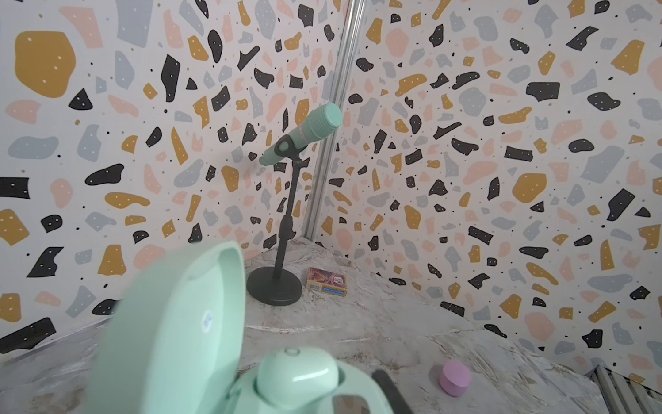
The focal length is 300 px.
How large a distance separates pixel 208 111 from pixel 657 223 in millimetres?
845

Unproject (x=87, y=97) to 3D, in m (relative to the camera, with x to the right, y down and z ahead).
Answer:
(-0.296, -0.123, 0.341)

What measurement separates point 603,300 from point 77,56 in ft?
3.194

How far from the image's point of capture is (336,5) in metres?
0.717

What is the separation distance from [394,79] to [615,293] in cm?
63.9

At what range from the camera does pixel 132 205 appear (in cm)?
42.9

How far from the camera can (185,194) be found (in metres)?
0.509

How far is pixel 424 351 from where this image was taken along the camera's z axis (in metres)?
0.552

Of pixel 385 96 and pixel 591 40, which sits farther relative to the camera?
pixel 385 96

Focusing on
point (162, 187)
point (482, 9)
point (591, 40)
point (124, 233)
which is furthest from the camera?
point (482, 9)

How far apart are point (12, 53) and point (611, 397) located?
1009 mm

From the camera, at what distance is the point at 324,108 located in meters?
0.448

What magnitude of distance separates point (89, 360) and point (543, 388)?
73.1cm

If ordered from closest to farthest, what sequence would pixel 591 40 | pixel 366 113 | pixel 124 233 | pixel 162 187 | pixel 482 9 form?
pixel 124 233, pixel 162 187, pixel 591 40, pixel 482 9, pixel 366 113

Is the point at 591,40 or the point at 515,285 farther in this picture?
the point at 515,285

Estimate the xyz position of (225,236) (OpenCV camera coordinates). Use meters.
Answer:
(-0.235, 0.063, 0.632)

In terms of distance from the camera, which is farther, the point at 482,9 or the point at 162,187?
the point at 482,9

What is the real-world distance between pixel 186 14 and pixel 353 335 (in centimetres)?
55.0

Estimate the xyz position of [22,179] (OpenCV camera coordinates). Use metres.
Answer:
(-0.350, -0.029, 0.308)

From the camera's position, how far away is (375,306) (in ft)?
2.122

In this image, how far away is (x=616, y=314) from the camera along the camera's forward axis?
64.8cm

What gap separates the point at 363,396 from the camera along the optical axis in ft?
0.236

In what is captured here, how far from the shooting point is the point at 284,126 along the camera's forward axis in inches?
27.25
